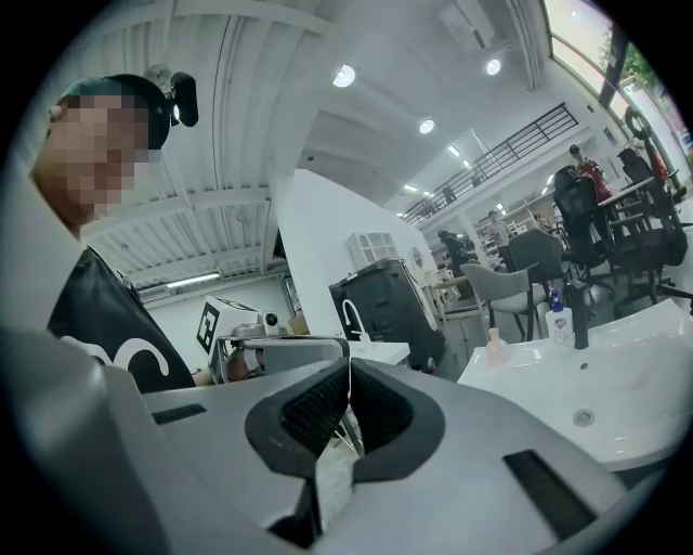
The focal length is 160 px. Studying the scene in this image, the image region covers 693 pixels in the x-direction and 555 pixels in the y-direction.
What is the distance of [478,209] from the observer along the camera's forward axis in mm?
4573

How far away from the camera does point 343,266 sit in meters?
2.75

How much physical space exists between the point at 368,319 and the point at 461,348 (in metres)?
1.00

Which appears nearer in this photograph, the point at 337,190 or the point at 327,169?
the point at 337,190

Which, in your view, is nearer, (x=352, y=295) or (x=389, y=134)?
(x=352, y=295)

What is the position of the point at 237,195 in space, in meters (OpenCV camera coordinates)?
(-1.437, -1.061, 1.720)

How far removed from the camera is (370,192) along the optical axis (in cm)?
694.1

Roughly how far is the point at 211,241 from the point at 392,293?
3138mm

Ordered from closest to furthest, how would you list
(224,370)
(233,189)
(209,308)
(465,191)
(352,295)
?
(224,370), (209,308), (352,295), (233,189), (465,191)

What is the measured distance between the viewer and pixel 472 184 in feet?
14.80

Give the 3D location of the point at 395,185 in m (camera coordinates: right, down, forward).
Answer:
(2.061, -4.153, 6.617)

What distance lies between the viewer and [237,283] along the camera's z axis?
369.2 cm

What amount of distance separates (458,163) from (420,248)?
4.44m

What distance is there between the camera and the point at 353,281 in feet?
4.73

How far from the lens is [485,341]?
121.3cm

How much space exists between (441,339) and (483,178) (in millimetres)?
6073

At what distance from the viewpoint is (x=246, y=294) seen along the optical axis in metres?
3.74

